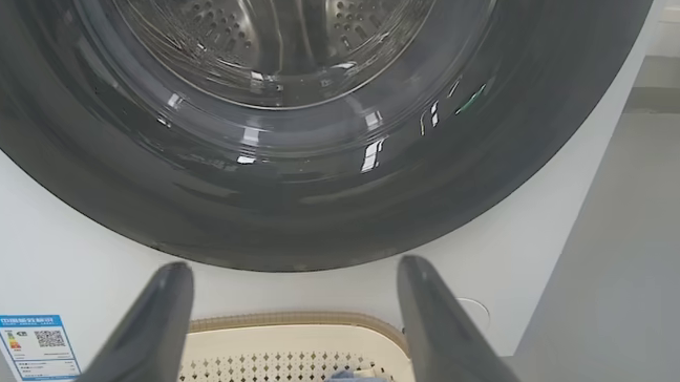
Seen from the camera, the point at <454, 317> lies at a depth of 0.089 metres.
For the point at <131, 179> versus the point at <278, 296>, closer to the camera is the point at <131, 179>.
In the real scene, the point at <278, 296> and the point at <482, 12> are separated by 0.308 metres, point to point.
